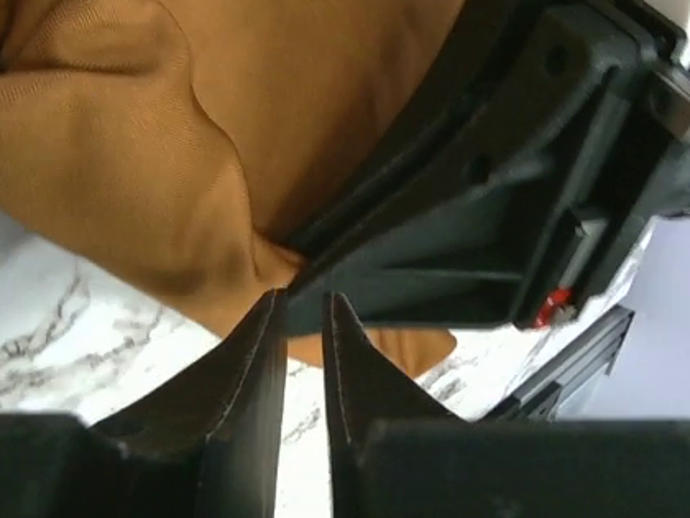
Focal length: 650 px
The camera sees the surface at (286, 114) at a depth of 0.19 meters.
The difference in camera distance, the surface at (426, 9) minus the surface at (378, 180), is 0.03 meters.
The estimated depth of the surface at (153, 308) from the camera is 0.19 meters.
